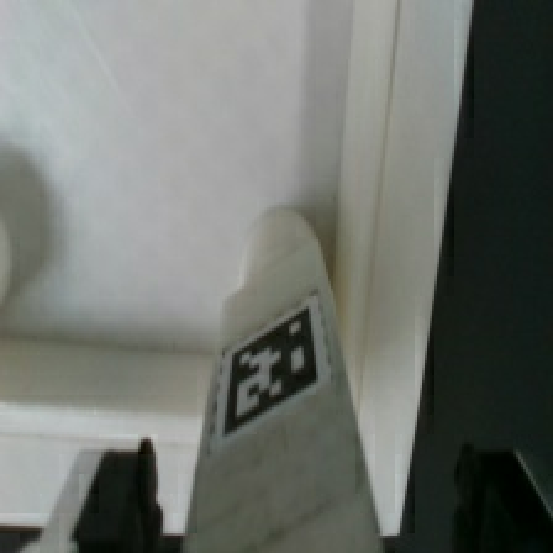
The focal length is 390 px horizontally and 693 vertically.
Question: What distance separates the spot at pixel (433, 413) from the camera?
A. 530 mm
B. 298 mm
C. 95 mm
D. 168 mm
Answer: D

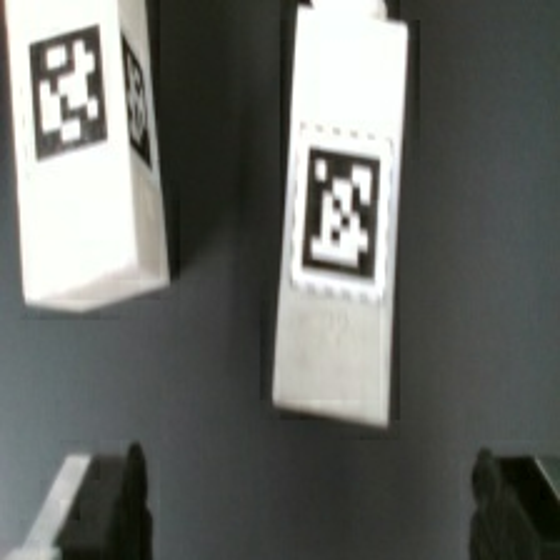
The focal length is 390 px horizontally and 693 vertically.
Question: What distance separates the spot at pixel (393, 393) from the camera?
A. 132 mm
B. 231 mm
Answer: A

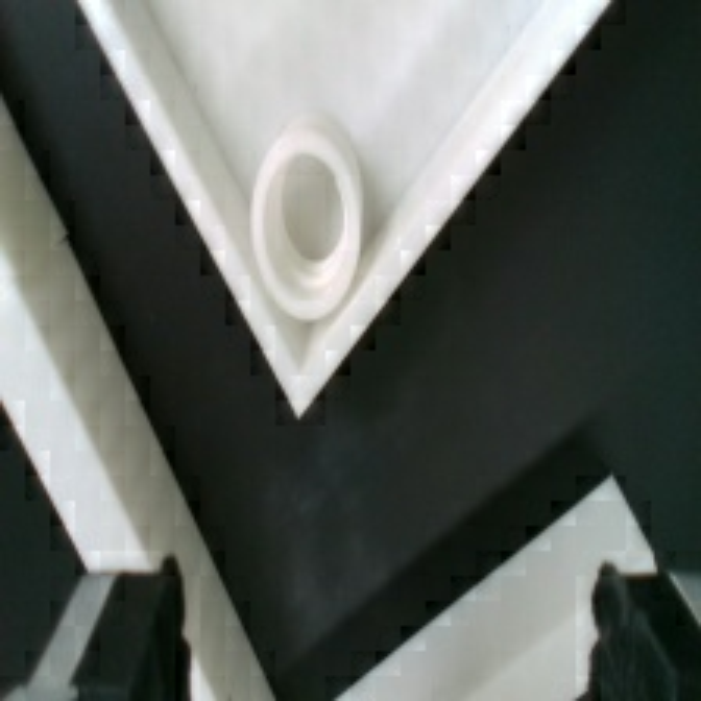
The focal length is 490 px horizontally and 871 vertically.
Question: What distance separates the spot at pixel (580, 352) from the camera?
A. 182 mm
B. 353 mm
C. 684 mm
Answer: A

